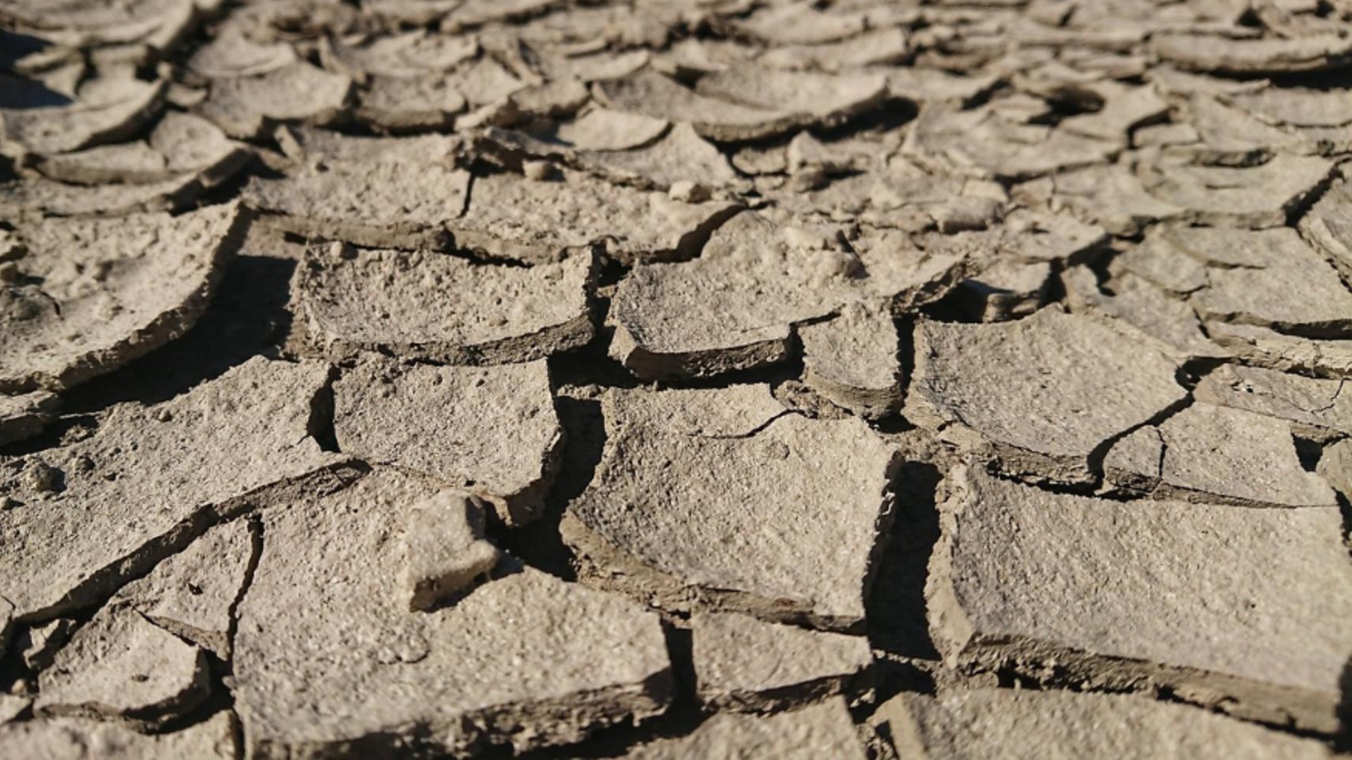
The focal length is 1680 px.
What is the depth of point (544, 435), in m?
0.412
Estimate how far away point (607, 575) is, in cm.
38.6
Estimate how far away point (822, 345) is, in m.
0.453
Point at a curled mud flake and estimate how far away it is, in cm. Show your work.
Pixel: (717, 528)
Edge pixels: (567, 513), (885, 519)
Size in the image = √((885 − 567)² + (519 − 513)²) = 318 px
Real size ≈ 7.5 cm
Distance from the camera = focal length × real size / size in the image = 1680 × 7.5 / 318 = 39.6 cm
